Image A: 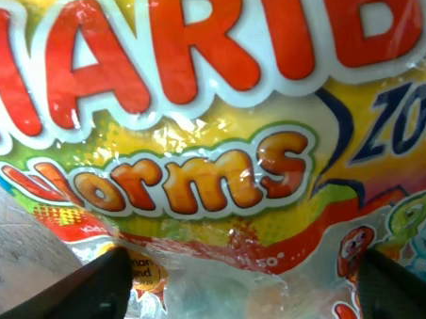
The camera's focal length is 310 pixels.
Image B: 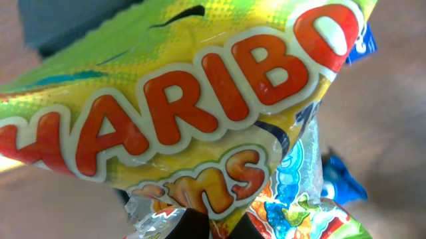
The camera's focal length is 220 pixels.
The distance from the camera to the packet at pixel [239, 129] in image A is 52 mm.
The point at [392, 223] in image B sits 302 mm from the camera.
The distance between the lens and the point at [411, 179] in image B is 292 mm.
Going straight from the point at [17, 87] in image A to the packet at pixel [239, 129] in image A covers 39 mm.
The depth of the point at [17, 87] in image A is 55 mm.
